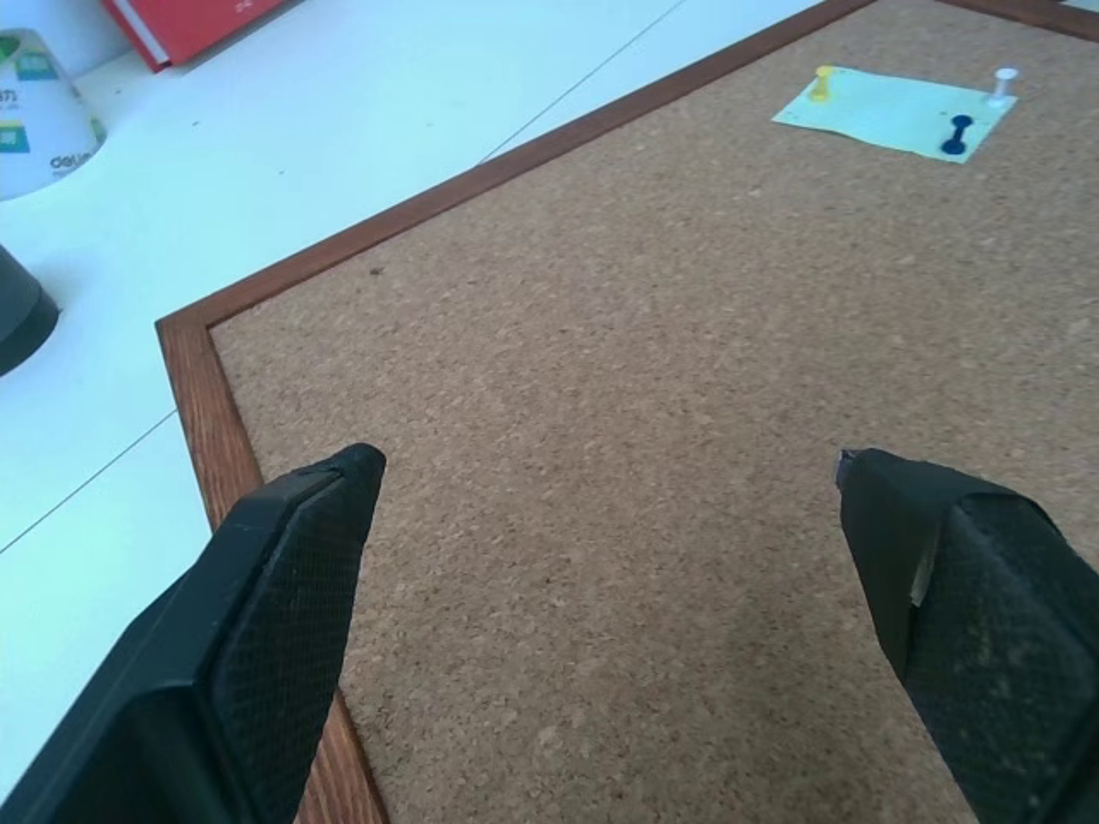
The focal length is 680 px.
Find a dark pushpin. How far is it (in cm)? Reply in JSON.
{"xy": [964, 121], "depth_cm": 23.9}
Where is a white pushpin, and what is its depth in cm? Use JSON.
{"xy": [1005, 76], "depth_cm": 24.7}
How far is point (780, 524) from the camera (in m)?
0.164
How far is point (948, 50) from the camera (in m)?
0.286
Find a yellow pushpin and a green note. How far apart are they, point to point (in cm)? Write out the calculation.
Yellow pushpin: pixel (818, 95), depth ≈ 28.1 cm
Green note: pixel (895, 112), depth ≈ 26.4 cm
Gap across the image ≈ 2.8 cm
Depth gap = 28.1 - 26.4 = 1.7 cm
Straight-line distance = sqrt(gap across the image^2 + depth gap^2) = sqrt(2.8^2 + 1.7^2) = 3.3 cm
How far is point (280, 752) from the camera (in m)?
0.068
